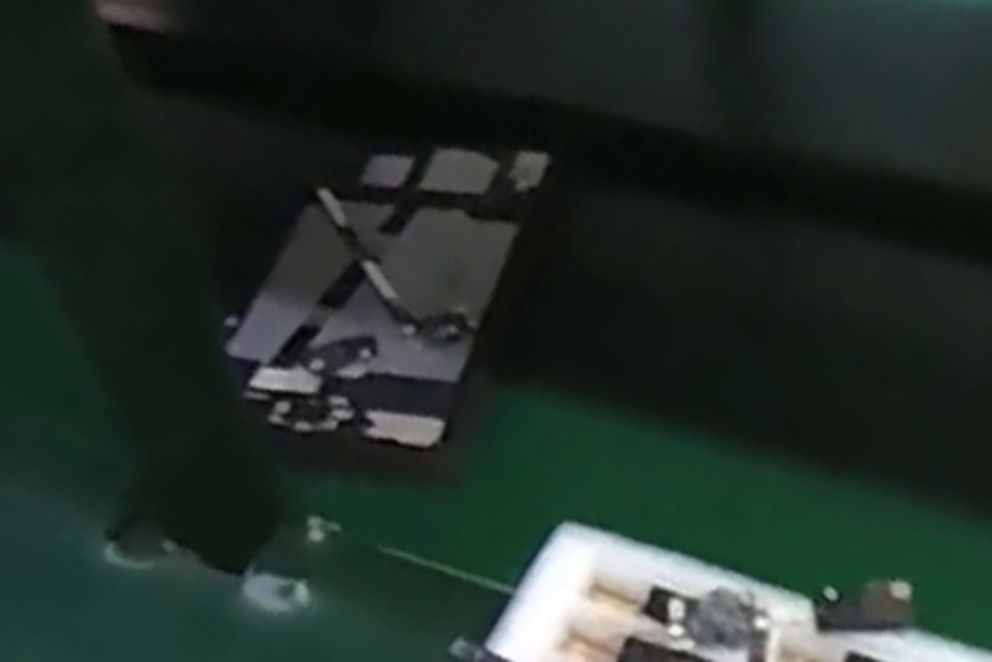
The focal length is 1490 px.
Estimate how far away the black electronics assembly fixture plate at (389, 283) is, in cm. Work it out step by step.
Edges: (433, 148), (324, 436)
Physical size: about 17.3 cm
Size in the image = sqrt((433 - 324)^2 + (436 - 148)^2) = 308 px
Distance from the camera = focal length * physical size / size in the image = 1490 * 17.3 / 308 = 83.7 cm
